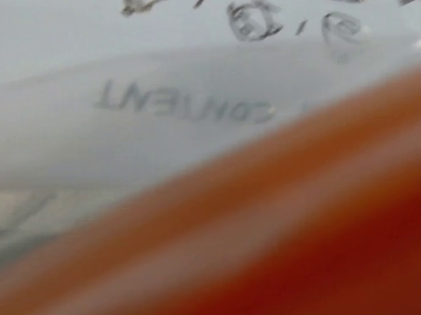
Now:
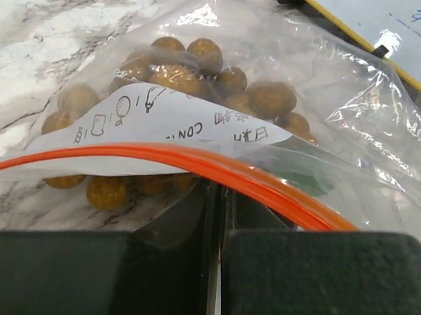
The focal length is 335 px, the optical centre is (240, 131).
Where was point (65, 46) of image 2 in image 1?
out of view
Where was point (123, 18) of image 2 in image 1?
out of view
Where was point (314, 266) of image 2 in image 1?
on the gripper
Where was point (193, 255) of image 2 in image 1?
on the gripper
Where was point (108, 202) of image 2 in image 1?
out of view
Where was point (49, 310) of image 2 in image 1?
on the gripper
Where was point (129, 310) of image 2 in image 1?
on the gripper
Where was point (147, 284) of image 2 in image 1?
on the gripper
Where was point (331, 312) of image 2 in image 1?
on the gripper
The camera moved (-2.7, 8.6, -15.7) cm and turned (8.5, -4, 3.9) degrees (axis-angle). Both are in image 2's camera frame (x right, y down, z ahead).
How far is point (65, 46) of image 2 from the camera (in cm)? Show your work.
Same point in image 1: out of view, so can't triangulate
Estimated depth ≈ 27.3 cm
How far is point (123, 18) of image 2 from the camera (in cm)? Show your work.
Same point in image 1: out of view, so can't triangulate
Estimated depth ≈ 32.5 cm
